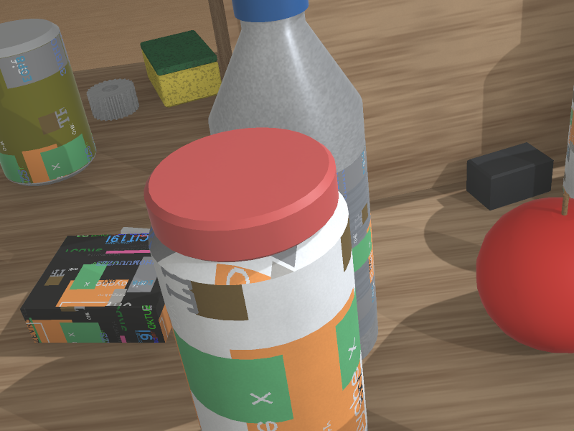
Does the camera see the gear at pixel (113,99) at a greater distance than the can at pixel (40,106)?
[A] Yes
[B] No
Answer: A
What distance separates the block at pixel (509,175) from the sponge at pixel (181,67)?
[A] 318 millimeters
[B] 918 millimeters
[C] 540 millimeters
Answer: A
Distance of the block at pixel (509,175) from the lens?
[A] 221 millimeters
[B] 438 millimeters
Answer: B
